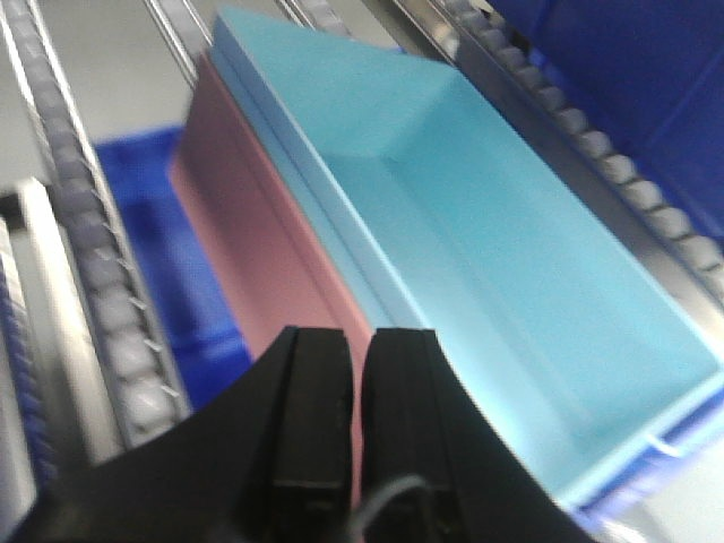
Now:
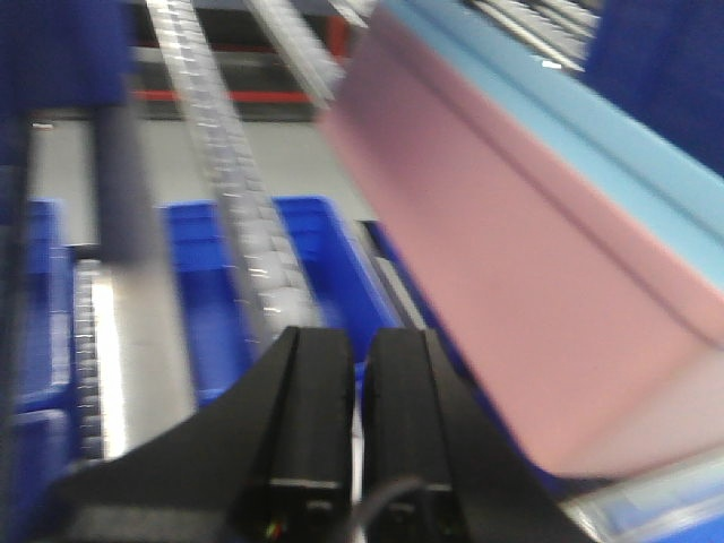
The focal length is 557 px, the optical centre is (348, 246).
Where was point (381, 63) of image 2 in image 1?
[207, 133]
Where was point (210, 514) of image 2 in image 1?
on the gripper
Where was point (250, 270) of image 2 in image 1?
[107, 359]
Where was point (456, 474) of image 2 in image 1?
on the gripper
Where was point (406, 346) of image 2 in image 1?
on the gripper
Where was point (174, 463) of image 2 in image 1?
on the gripper
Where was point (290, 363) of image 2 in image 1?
on the gripper
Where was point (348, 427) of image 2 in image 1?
on the gripper
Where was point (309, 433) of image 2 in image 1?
on the gripper
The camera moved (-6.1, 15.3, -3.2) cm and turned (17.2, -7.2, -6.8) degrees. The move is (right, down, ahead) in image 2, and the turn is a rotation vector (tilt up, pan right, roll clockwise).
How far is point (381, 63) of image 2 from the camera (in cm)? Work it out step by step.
Match in image 1: (207, 133)
Lens distortion: small
With the camera's turn undone = (207, 133) rotated by (-17.2, 7.2, 6.8) degrees = (286, 291)
Shift in y = 291 − 63 = 228 px
Pixels from centre = 291 − 246 = 45 px
Depth = (focal length × move down − pixels from centre × move ahead) / shift = (557 × 15.3 − 45 × (-3.2)) / 228 = (8522.1 − (-144)) / 228 = 8666.1 / 228 = 38.0 cm
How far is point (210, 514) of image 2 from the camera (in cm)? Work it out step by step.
Match in image 1: it moves with the camera, so can't triangulate
Estimated depth ≈ 5.6 cm
